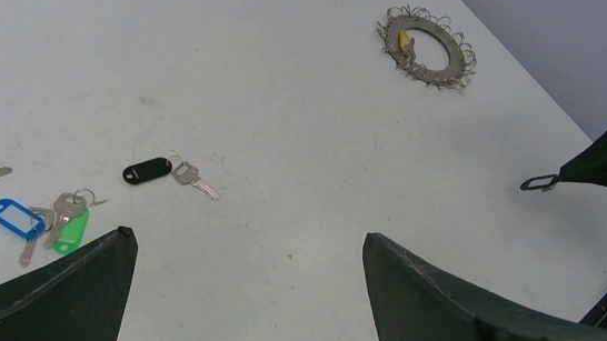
Operator: A tight bounding box around the black-tagged key at <158, 168> must grow to also include the green-tagged key at <65, 241>. Which side edge has to be pushed outward, the left or right one?
Robot: left
Operator: If the gripper's shell got scuffed by the green-tagged key at <65, 241>, which side, right or left in the camera's view, would the scuff least likely be on?
Robot: right
Operator: Which way should the camera turn, left or right, for the black-tagged key at <158, 168> to still be visible after whatever is at the centre of the current view has left the frame?
Robot: left
